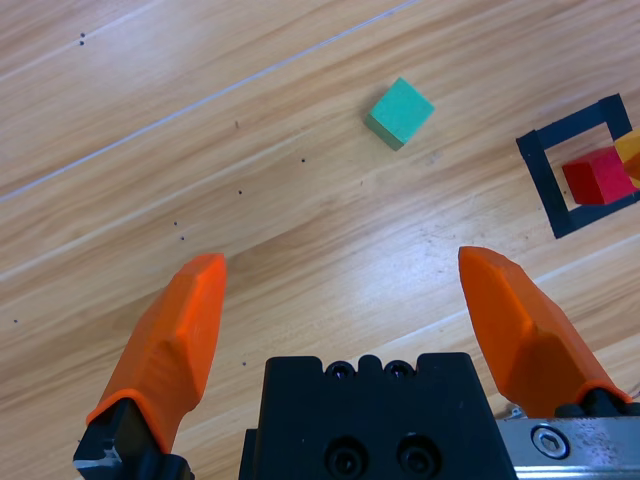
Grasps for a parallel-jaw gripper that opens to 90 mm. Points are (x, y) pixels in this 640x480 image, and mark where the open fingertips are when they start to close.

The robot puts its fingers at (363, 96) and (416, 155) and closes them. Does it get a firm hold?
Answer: Yes

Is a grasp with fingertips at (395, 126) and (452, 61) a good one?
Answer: No

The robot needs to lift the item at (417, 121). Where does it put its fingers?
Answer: [[369, 96], [421, 141]]

